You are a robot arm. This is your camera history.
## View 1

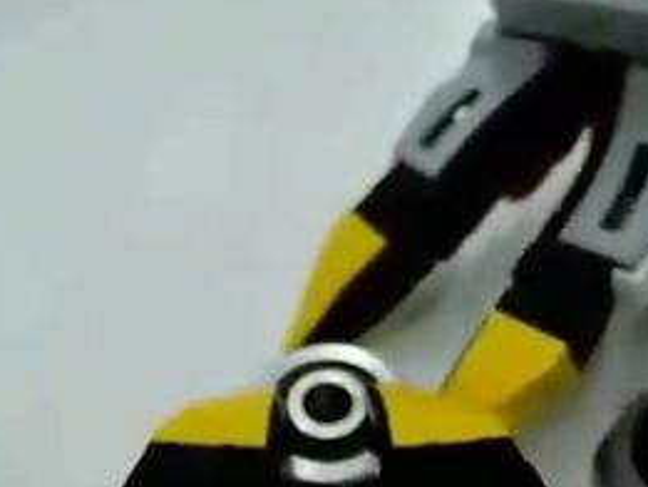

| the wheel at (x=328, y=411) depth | 133 mm |
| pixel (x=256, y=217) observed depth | 214 mm |
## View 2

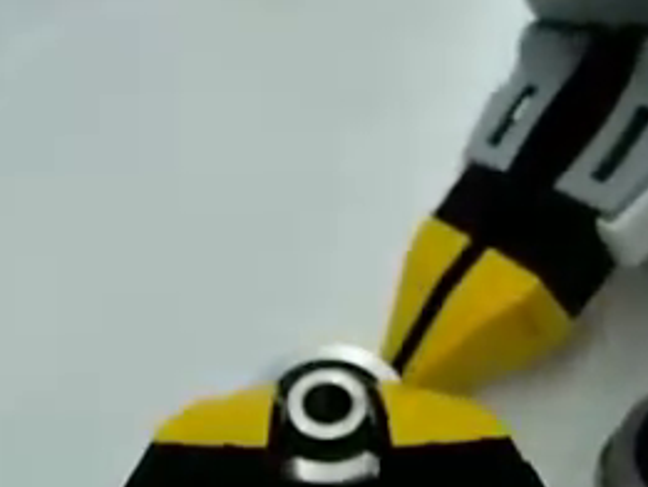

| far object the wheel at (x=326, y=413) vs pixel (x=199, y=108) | pixel (x=199, y=108) |
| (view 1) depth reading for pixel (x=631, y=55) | 125 mm |
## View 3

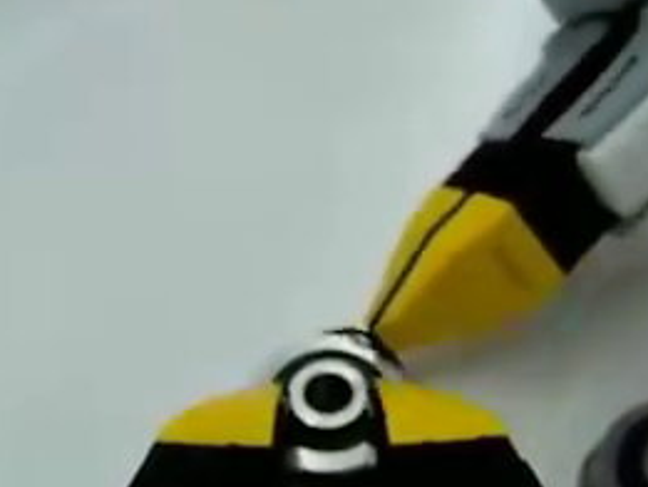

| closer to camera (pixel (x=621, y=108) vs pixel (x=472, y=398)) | pixel (x=621, y=108) |
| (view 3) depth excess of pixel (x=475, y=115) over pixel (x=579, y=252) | 133 mm |
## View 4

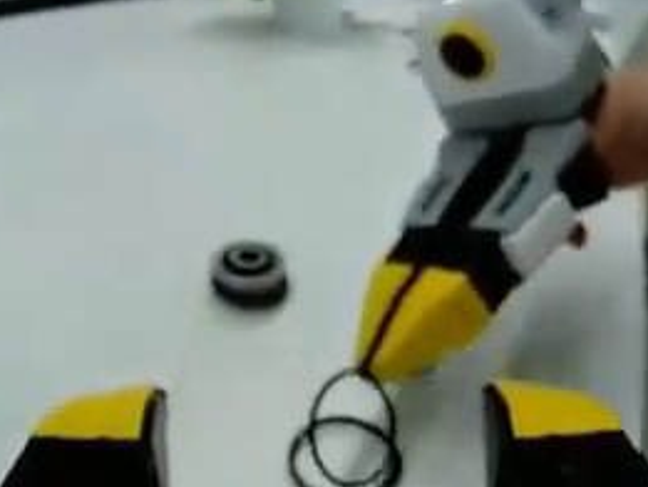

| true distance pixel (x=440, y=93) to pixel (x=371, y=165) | 216 mm |
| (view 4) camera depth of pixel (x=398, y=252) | 222 mm |
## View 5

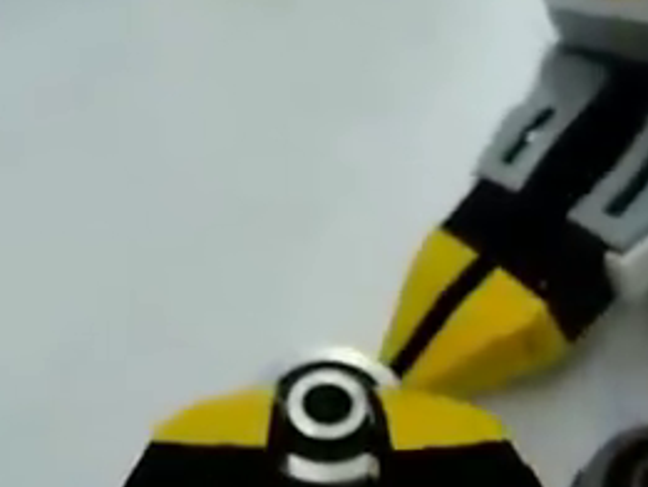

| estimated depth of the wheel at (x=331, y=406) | 136 mm |
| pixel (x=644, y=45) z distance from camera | 121 mm |
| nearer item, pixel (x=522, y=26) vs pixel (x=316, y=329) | pixel (x=316, y=329) |
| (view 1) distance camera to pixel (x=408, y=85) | 292 mm |
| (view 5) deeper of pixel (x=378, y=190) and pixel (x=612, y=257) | pixel (x=378, y=190) |
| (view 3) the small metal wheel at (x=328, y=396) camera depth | 136 mm |
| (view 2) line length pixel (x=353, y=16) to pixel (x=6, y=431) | 348 mm |
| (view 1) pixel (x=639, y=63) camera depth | 124 mm |
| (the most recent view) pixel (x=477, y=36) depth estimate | 361 mm |
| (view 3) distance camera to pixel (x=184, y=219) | 210 mm |
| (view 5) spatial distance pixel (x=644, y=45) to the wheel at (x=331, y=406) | 131 mm |
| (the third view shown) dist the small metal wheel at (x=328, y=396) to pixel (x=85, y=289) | 105 mm |
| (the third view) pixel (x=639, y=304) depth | 164 mm |
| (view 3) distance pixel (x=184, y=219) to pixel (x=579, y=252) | 150 mm |
